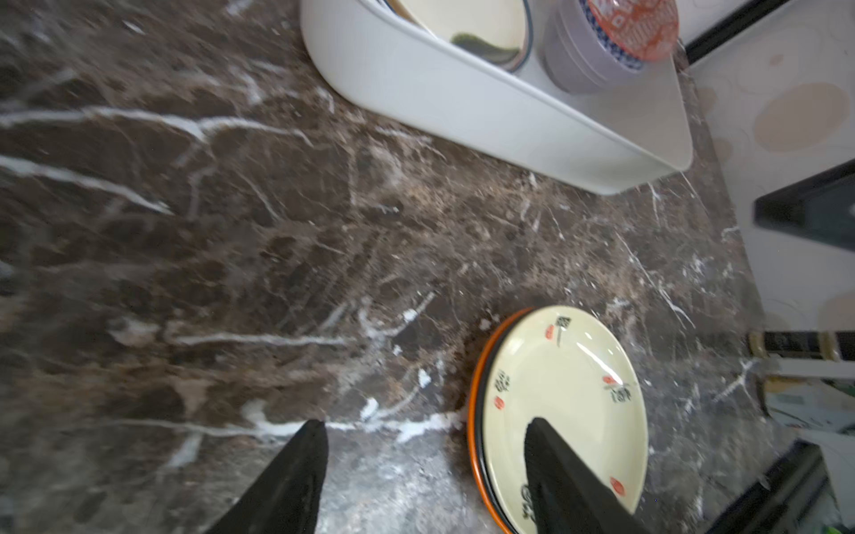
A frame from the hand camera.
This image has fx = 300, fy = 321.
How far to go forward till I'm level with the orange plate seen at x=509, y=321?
11.5cm
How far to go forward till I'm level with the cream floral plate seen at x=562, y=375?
11.5cm
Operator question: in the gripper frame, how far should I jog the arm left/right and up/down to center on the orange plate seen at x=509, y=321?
Right: 6.4cm, down: 4.2cm
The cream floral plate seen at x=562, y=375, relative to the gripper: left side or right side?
Right
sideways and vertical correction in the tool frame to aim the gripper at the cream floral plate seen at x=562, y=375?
Right: 11.3cm, down: 9.2cm
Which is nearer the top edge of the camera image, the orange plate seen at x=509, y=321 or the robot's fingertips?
The orange plate seen at x=509, y=321
